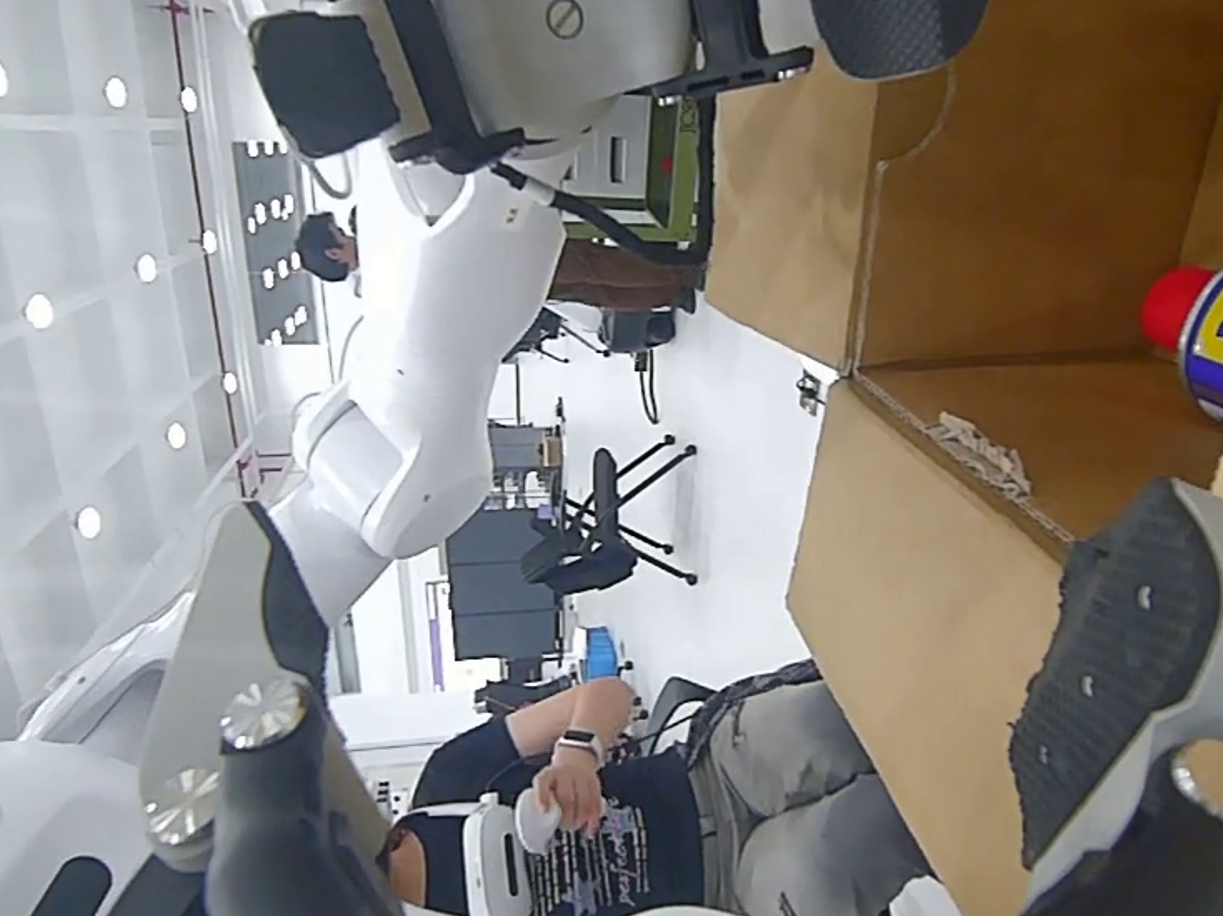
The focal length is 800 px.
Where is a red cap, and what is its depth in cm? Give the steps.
Location: (1177, 292)
Opposite edges: (1152, 342), (1188, 267)
Span in pixels = √((1188 − 1152)² + (342 − 267)²) = 83 px
Actual span ≈ 3.1 cm
Depth = focal length × actual span / span in pixels = 800 × 3.1 / 83 = 29.9 cm
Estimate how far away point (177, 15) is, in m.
6.224
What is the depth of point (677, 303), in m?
3.332
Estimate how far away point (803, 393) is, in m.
2.364
